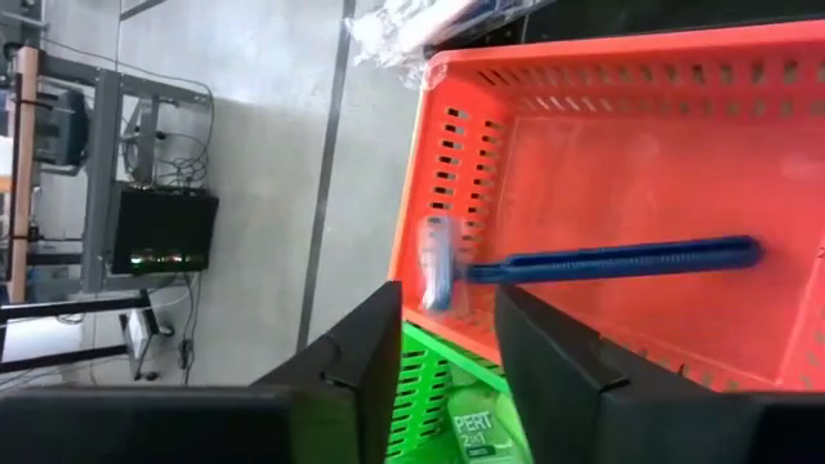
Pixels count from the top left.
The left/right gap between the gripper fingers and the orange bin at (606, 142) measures 2.8 inches right.
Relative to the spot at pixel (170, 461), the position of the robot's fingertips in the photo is higher.
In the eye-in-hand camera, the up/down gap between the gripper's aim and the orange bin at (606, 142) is 1.3 inches up.
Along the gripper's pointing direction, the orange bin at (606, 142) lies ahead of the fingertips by 3.2 inches.
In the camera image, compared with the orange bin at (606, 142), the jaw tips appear lower.
